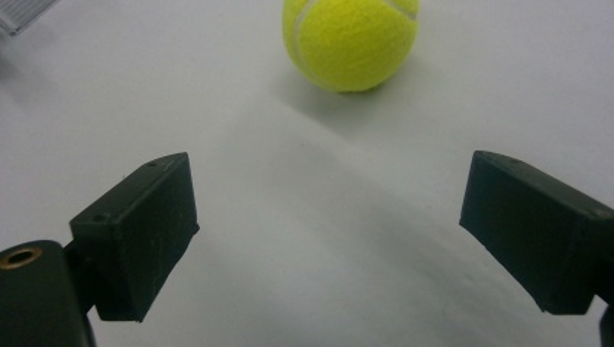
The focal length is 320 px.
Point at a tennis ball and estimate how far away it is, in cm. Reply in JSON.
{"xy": [351, 38], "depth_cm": 13.2}
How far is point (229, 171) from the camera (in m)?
0.175
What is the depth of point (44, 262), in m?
0.060
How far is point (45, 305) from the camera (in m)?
0.050
